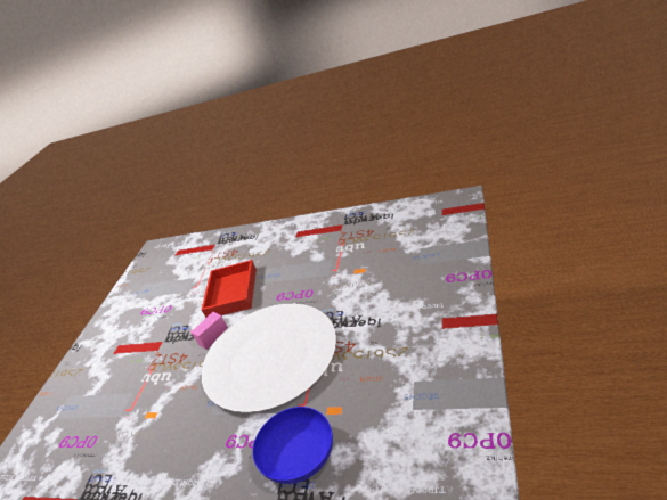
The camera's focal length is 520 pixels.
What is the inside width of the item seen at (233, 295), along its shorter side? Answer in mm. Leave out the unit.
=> 96
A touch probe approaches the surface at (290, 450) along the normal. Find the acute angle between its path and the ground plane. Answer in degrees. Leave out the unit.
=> 90
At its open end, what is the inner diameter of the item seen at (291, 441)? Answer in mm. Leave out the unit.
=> 123
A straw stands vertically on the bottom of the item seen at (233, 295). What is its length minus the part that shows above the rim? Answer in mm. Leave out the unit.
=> 25
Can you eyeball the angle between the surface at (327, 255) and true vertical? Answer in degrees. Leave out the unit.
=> 90
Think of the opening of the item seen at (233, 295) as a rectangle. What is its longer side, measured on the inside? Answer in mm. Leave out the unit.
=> 134
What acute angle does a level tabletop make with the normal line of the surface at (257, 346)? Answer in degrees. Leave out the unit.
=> 90
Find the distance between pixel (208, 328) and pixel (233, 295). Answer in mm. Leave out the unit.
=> 141
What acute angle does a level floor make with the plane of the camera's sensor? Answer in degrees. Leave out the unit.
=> 56
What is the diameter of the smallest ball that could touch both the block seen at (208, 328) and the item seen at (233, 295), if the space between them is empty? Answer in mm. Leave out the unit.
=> 31
